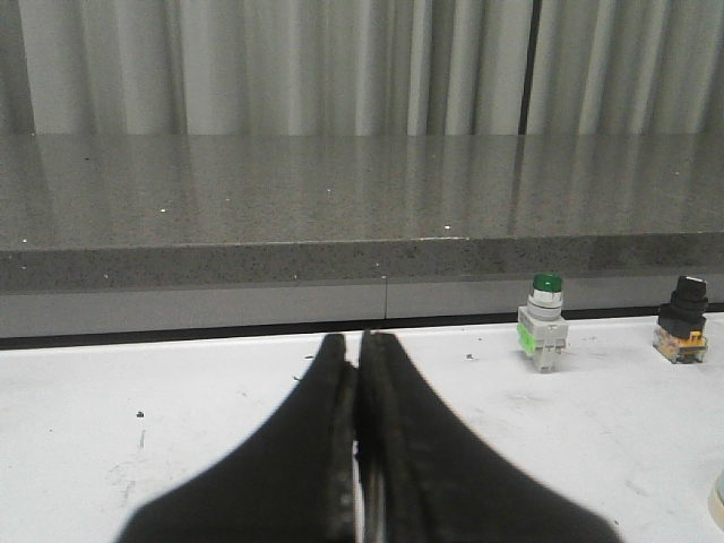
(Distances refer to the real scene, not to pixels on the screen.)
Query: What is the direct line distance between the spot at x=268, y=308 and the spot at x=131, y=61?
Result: Roughly 70.6 cm.
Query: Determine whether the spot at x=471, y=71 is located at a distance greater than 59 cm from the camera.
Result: Yes.
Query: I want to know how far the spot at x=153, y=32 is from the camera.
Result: Roughly 102.5 cm.
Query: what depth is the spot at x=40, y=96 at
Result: Roughly 101.4 cm.
